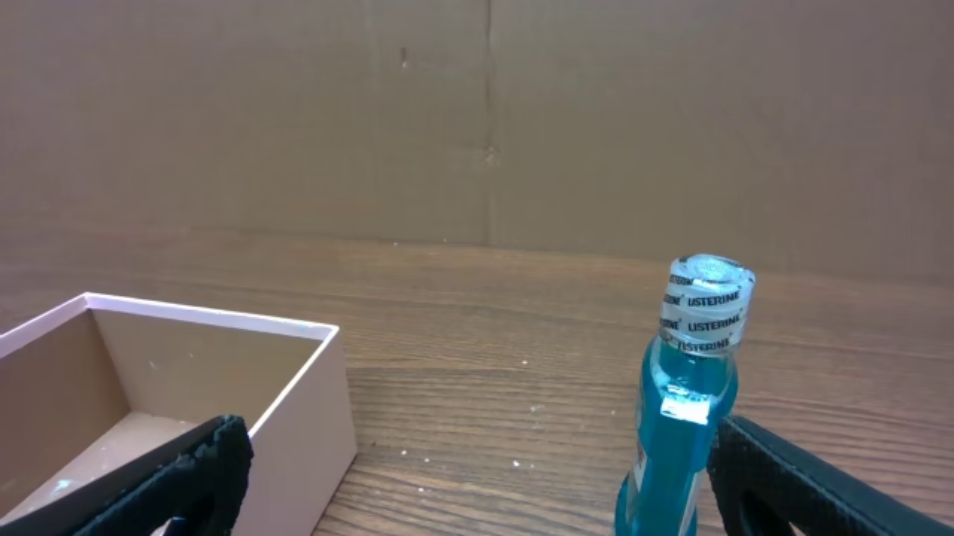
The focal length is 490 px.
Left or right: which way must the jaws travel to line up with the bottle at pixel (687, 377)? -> right
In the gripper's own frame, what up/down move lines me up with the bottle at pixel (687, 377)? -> down 5.2 cm
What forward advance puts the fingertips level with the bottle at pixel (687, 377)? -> approx. 8.8 cm
